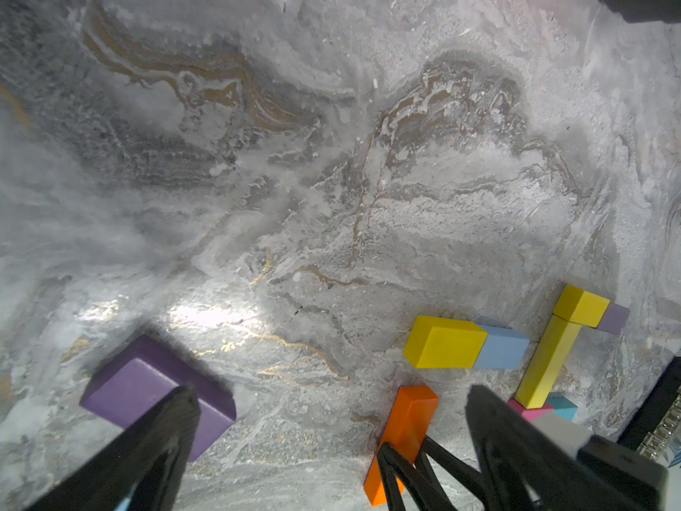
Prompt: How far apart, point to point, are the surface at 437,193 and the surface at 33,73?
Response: 18.3 cm

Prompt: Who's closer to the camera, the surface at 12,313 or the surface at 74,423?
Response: The surface at 12,313

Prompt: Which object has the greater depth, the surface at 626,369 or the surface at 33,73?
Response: The surface at 626,369

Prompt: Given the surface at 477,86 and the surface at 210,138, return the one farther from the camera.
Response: The surface at 477,86

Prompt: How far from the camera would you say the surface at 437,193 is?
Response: 17.5 cm

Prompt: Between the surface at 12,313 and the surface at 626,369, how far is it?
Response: 63.3 cm

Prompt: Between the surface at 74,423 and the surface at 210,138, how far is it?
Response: 13.4 cm

